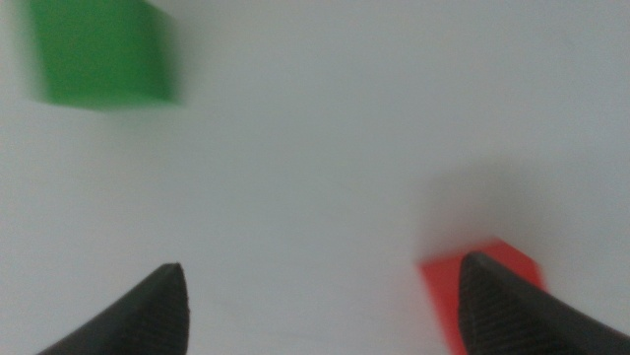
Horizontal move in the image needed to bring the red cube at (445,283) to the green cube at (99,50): left.
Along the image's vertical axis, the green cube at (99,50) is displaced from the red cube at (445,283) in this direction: up.
